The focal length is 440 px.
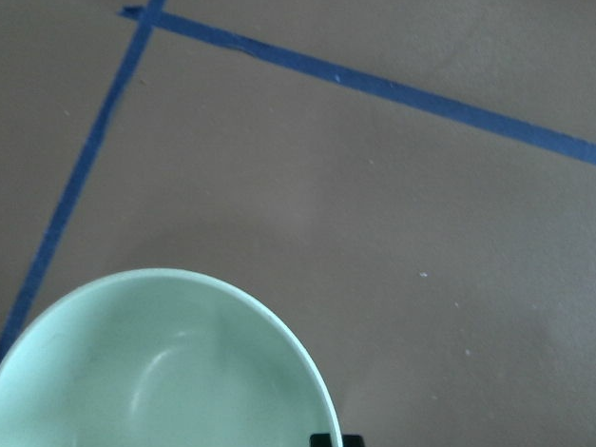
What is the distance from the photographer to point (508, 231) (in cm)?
20.9

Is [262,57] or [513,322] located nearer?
[513,322]

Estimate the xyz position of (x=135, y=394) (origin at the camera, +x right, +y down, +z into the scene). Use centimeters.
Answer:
(-7.4, 7.8, 20.1)

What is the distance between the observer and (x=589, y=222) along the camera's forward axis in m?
0.205

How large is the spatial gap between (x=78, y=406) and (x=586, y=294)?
0.231 meters

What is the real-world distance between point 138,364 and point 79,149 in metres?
0.121

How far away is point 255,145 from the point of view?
22.9 cm

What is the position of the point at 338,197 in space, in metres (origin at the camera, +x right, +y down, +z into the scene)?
(0.020, -0.013, 0.220)

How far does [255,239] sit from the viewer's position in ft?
0.727

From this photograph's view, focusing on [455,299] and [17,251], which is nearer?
[455,299]

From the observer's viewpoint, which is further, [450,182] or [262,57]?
[262,57]

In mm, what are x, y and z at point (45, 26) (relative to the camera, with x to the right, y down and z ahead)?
(-146, -114, 254)

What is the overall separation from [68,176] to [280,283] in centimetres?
13.0

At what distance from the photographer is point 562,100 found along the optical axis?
21.5 cm

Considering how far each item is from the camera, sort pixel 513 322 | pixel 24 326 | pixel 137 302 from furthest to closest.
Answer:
pixel 24 326 > pixel 513 322 > pixel 137 302

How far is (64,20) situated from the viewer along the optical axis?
0.830 ft

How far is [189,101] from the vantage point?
237mm

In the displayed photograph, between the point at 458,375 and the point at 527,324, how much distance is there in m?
0.039

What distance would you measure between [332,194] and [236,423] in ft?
0.384

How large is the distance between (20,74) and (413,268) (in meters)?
0.242

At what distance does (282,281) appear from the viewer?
21.7cm

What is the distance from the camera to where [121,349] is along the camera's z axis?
0.632 feet

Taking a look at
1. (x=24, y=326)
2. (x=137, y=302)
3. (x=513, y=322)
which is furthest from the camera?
(x=24, y=326)
